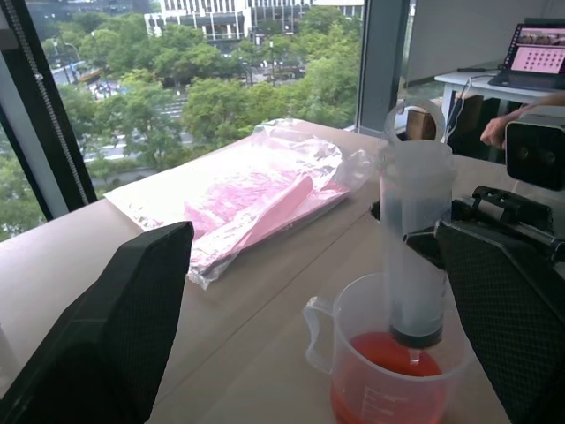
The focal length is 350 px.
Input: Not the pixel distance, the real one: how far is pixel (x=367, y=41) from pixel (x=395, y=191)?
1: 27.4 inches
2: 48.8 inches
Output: 2
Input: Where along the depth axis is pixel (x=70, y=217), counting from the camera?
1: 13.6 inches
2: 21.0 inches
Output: 2
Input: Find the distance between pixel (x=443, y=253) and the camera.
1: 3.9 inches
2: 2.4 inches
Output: 1
